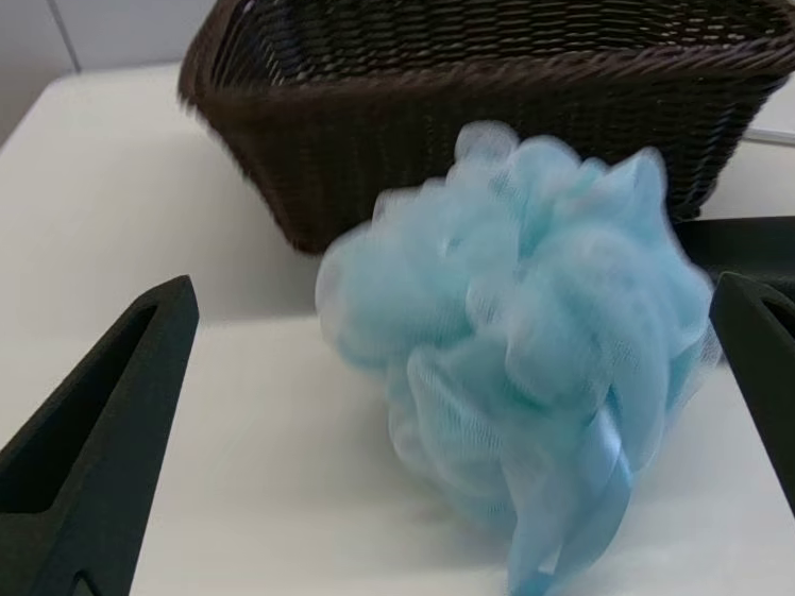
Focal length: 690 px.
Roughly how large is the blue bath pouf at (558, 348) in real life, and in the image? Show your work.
Physical span ≈ 12.7 cm
Opposite edges: (436, 179), (645, 469)
Span in pixels = √((645 - 436)² + (469 - 179)²) = 357 px
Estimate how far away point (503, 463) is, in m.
0.231
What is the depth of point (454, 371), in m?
0.224
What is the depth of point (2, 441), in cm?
31.2
